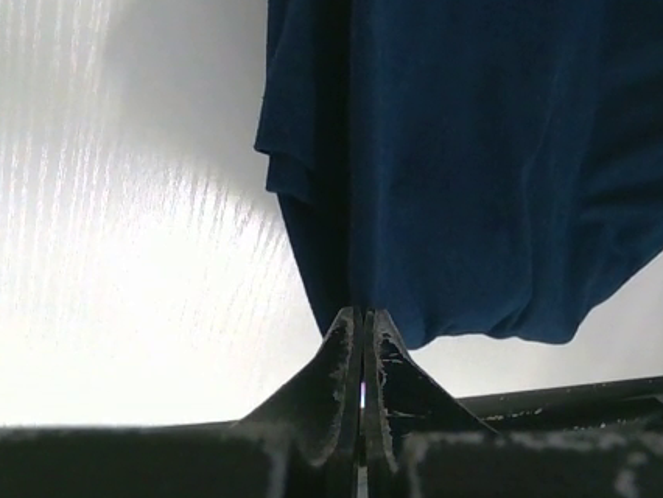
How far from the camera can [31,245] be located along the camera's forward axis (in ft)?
0.67

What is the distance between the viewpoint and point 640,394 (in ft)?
1.49

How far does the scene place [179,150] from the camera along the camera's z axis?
0.692ft

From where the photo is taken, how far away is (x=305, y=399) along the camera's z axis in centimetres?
8.8

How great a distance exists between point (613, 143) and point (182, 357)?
0.20 m

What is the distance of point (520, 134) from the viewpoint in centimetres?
22.2

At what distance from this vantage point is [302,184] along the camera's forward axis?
16.5 cm

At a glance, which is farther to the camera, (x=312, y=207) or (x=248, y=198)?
(x=248, y=198)

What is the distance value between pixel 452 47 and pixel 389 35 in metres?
0.03

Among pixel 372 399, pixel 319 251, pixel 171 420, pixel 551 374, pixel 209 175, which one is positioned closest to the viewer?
pixel 372 399

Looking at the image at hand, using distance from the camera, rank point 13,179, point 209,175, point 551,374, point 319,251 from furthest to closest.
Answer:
point 551,374
point 209,175
point 13,179
point 319,251

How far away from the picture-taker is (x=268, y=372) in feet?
0.89

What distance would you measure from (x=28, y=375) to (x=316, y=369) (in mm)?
164

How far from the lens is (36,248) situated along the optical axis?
205 mm

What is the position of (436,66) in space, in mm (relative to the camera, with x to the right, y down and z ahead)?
(36, -63, 205)

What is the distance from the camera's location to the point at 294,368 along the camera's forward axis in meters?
0.28

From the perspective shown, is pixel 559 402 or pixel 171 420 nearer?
pixel 171 420

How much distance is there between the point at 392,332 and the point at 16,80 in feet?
0.45

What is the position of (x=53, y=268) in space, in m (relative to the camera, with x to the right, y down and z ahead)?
(-0.094, 0.006, 0.210)

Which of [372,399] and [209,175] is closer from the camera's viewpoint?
[372,399]

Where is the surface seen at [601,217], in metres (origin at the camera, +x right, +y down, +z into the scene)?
(0.114, -0.014, 0.247)

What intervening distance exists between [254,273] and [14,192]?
0.09 m

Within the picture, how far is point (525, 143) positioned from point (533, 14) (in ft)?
0.15
